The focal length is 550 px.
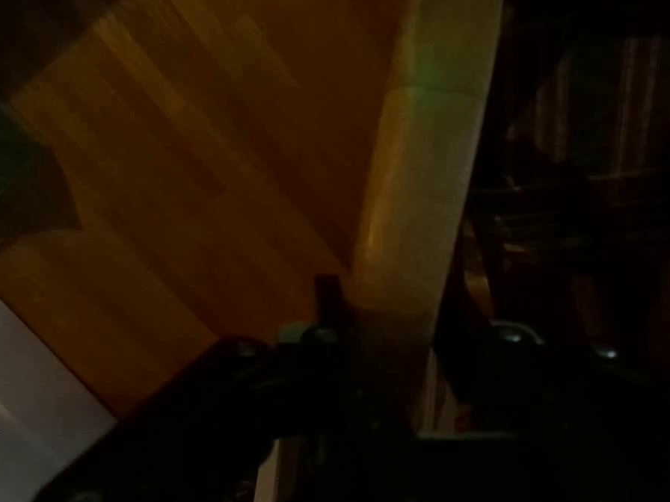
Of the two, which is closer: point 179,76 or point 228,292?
point 179,76

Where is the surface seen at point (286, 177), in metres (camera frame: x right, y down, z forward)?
(-0.099, -0.149, 1.110)

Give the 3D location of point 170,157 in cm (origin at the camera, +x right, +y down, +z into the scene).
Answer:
(-33.3, -19.0, 108.4)

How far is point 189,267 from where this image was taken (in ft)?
4.056

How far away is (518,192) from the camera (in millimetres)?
631

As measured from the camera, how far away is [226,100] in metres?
1.020

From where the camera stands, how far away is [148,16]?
3.071ft

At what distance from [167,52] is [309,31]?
0.259 meters

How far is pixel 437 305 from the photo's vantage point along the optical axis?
140 millimetres

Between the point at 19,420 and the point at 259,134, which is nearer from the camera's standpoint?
the point at 259,134

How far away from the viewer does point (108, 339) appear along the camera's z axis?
136.8 cm

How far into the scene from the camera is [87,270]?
4.082ft

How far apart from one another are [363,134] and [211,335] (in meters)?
0.639

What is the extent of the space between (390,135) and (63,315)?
4.559 feet

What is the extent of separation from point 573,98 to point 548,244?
0.574ft

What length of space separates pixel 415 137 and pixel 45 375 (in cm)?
146.9

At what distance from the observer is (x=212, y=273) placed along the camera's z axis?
1.247m

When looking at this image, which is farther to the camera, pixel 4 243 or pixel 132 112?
pixel 4 243

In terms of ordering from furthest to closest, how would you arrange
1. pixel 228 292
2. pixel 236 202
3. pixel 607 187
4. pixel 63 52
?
pixel 228 292 > pixel 236 202 > pixel 63 52 > pixel 607 187

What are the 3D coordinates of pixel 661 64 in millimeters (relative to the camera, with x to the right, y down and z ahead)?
(297, -171, 537)

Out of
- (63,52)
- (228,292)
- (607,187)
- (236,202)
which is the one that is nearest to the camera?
(607,187)

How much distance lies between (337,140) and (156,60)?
0.365 m

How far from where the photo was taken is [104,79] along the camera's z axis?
39.19 inches
